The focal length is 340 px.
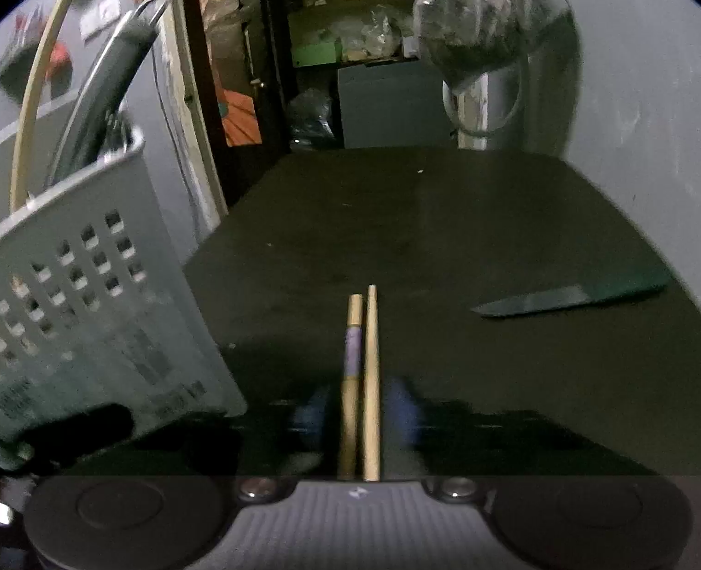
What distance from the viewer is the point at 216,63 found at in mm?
1320

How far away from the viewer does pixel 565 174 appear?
40.4cm

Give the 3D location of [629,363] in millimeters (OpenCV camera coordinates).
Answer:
(176, 46, 158)

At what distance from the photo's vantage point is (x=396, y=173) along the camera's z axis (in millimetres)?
424

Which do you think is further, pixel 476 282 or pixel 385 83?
pixel 385 83

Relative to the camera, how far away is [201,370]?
5.23 inches

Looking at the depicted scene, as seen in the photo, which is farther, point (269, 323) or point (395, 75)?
point (395, 75)

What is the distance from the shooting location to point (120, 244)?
0.089 m

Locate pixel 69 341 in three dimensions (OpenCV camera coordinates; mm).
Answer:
(-94, 17, 84)

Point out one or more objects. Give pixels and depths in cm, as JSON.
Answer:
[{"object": "dark knife", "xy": [571, 299], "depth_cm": 20.8}, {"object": "hanging plastic bag", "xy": [475, 36], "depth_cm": 35.5}, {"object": "dark tabletop", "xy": [424, 225], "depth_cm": 30.9}]

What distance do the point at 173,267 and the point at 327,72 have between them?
77.51 inches

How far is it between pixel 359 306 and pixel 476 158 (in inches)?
14.08

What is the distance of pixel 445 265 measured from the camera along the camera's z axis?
0.841 ft

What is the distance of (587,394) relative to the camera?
0.490 feet

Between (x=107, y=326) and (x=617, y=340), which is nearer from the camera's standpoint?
(x=107, y=326)

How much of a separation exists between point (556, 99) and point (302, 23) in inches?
67.11

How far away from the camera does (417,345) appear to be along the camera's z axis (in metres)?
0.196

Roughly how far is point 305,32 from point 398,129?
3.731 ft
